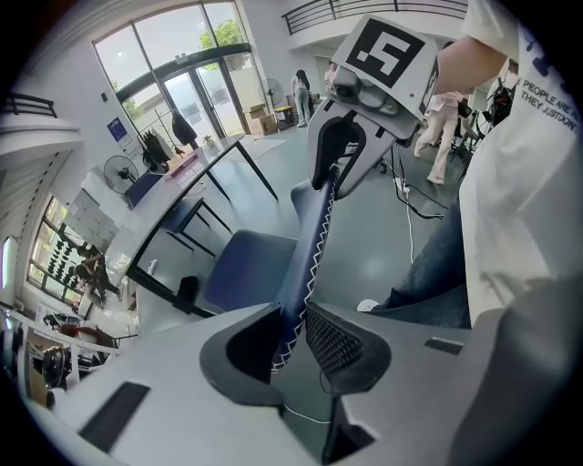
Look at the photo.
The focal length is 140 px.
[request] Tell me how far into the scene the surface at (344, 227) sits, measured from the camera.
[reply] The depth is 1.073 metres.
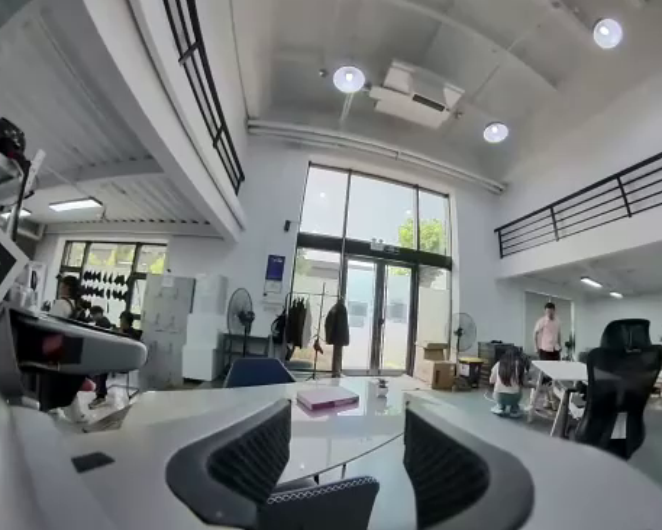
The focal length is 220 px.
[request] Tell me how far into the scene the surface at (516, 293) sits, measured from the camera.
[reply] The depth is 4.322 metres.
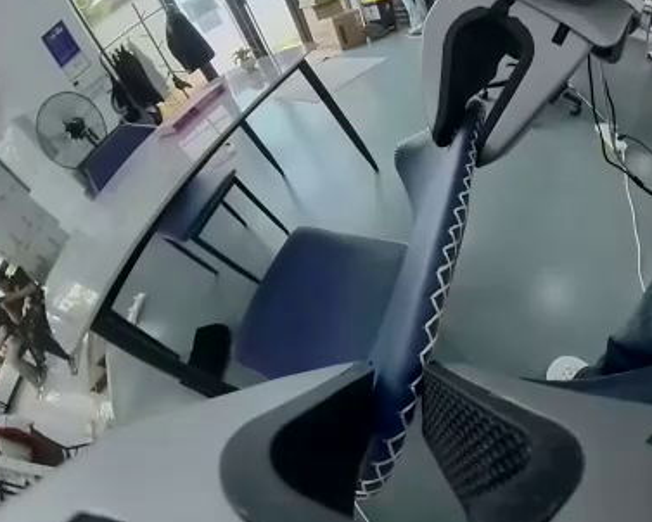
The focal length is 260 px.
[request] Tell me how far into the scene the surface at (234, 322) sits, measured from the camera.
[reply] The depth is 1.243 metres.
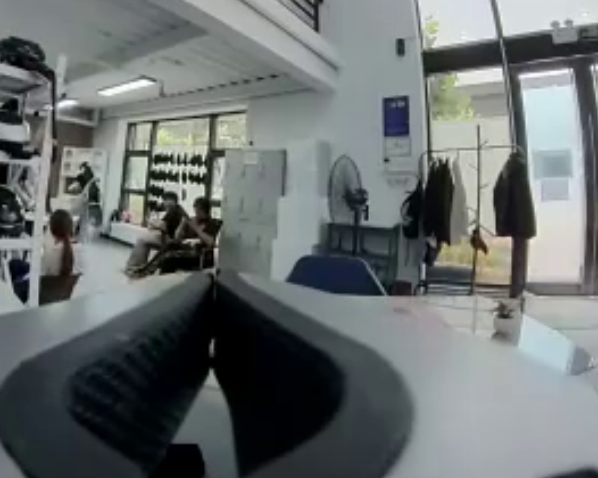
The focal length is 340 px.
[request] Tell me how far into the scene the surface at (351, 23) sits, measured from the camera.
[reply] The depth is 3.776 metres.
